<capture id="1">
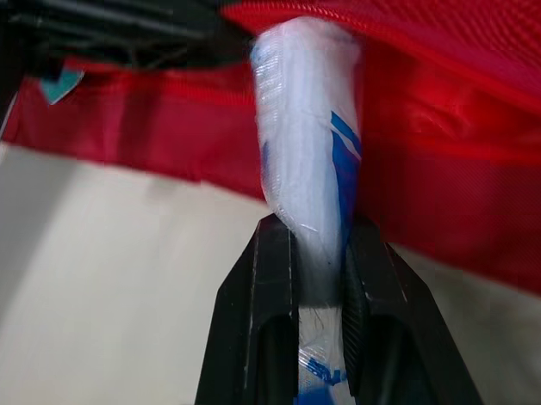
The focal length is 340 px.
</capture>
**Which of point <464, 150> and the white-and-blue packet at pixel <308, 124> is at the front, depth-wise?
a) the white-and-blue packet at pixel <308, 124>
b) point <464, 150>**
a

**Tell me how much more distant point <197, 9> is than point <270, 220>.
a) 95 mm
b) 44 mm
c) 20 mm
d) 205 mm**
c

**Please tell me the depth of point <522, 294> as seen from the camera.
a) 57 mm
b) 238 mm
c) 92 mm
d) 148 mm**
c

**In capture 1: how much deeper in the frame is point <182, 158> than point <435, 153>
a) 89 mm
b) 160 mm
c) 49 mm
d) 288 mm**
c

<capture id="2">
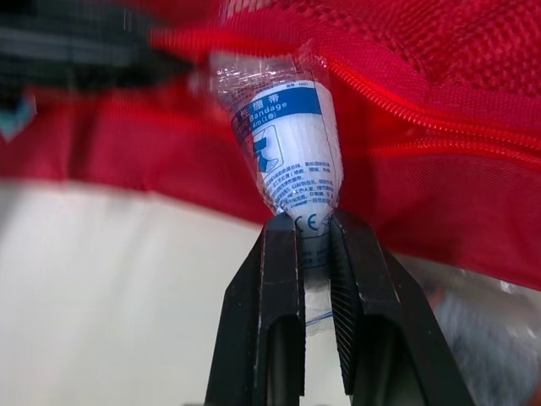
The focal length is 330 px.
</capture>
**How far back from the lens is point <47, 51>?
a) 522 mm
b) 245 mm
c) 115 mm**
c

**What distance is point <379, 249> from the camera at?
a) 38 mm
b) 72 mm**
b

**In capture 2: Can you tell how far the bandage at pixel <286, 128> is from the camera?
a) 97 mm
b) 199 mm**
a

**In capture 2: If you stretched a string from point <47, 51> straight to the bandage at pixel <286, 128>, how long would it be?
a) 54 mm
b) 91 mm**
b

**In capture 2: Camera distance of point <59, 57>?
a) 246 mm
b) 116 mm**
b

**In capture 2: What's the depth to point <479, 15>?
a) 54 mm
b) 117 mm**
b

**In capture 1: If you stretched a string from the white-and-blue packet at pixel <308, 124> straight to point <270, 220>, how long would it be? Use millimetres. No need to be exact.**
24 mm

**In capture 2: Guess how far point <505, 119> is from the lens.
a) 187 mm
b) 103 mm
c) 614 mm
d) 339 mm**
b

